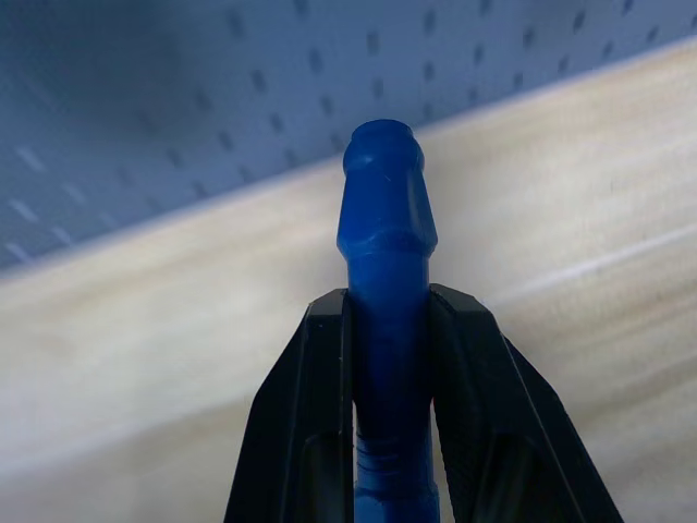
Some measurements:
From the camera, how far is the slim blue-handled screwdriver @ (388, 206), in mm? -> Looks like 93 mm.
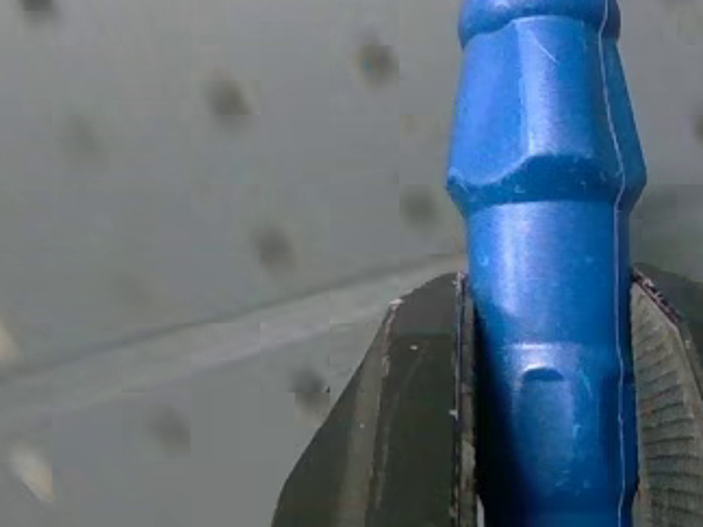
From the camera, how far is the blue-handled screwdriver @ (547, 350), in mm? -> Looks like 87 mm.
